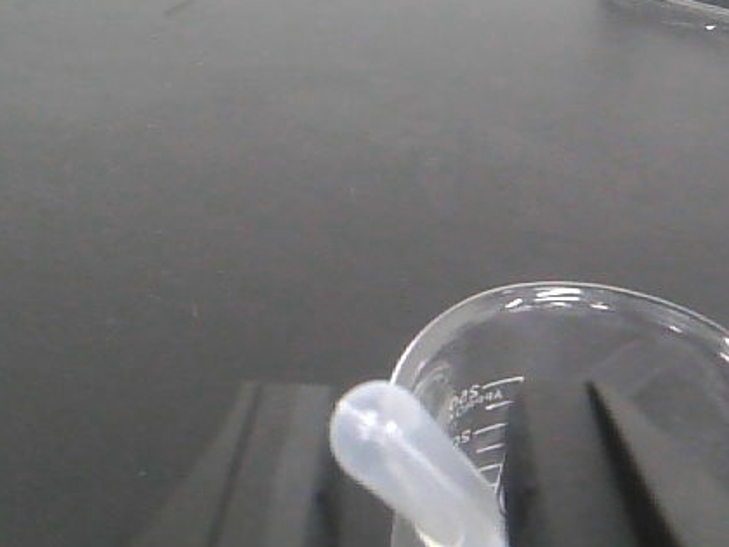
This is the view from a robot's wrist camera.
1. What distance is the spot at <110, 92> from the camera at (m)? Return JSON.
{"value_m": 0.410}
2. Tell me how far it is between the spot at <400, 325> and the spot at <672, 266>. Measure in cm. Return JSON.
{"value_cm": 11.8}
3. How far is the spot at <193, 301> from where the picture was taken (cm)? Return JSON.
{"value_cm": 30.1}
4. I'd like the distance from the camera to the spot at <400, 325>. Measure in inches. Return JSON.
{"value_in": 11.6}
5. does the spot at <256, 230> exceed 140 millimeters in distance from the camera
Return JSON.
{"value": true}
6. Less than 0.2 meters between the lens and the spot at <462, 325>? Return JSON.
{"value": true}
